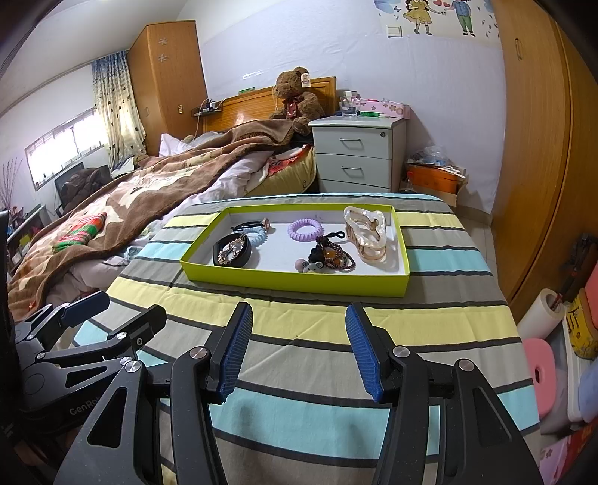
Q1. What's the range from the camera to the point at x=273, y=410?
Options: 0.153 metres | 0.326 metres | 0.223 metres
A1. 0.153 metres

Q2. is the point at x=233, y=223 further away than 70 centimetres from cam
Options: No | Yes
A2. No

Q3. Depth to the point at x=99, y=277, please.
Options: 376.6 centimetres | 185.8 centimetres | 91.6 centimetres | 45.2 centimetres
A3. 45.2 centimetres

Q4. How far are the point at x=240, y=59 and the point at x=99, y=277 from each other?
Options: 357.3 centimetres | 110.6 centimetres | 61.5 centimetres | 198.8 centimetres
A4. 198.8 centimetres

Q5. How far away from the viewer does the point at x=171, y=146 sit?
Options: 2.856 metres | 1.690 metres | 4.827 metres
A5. 1.690 metres

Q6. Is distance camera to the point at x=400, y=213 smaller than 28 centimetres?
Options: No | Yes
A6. No

